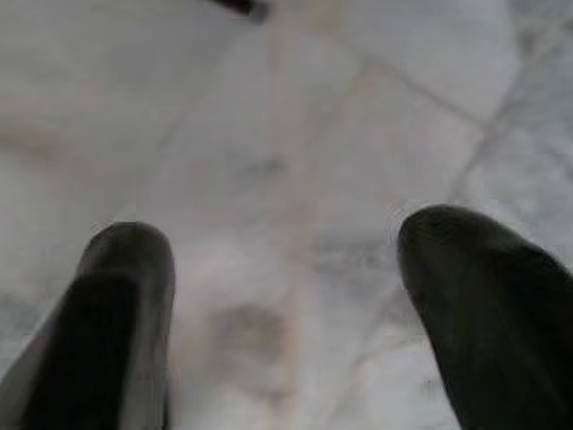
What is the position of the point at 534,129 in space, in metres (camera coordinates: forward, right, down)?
(0.710, 0.291, -0.102)

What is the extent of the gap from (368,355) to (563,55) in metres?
0.44

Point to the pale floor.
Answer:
(242, 95)

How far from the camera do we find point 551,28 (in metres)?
0.75

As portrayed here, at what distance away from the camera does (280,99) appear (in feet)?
2.20

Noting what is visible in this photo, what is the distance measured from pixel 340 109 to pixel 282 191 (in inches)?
4.70

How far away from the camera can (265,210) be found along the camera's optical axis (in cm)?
65.1

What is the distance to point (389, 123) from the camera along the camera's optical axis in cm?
68.3

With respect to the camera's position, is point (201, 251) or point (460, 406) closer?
point (460, 406)

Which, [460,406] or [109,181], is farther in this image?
[109,181]

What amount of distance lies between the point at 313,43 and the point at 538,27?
287mm

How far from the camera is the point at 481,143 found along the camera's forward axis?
0.70 metres

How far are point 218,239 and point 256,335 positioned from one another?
0.376 feet

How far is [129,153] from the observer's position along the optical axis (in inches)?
25.31

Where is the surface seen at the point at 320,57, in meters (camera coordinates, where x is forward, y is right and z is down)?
(0.687, 0.039, -0.187)

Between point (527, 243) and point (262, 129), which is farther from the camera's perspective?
point (262, 129)

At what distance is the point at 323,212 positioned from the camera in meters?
0.66

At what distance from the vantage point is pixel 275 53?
68.0 cm
